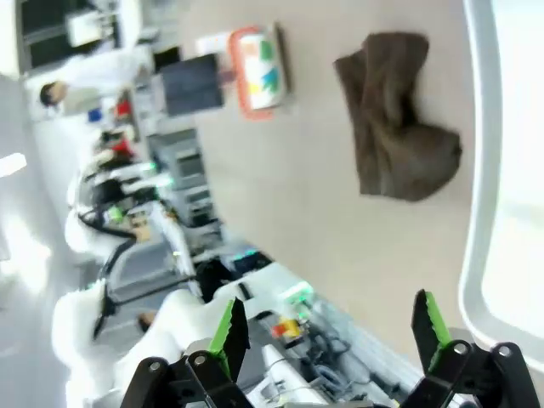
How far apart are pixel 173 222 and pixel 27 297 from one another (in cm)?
195.4

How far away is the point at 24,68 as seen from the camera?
3.23 m

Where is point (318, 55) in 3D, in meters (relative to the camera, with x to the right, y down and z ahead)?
(0.062, -0.193, 0.344)

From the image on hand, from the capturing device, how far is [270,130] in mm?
499

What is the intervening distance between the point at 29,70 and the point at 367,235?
17.058 feet

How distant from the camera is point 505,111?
18.2 centimetres

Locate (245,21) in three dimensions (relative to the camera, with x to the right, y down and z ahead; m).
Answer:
(-0.037, -0.317, 0.446)

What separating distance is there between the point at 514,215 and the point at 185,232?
2.25m

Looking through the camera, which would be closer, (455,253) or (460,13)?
(460,13)

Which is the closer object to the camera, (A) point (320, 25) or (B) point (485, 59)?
(B) point (485, 59)

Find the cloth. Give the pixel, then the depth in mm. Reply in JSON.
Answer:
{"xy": [398, 127], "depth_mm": 265}

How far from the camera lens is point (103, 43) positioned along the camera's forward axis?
3.68 metres

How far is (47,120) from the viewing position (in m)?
3.87

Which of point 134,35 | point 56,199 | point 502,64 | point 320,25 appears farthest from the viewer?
point 56,199

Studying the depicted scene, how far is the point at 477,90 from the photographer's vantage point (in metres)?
0.18

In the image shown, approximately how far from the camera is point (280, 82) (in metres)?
0.40

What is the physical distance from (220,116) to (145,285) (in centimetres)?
464.6

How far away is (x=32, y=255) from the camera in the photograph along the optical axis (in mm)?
2963
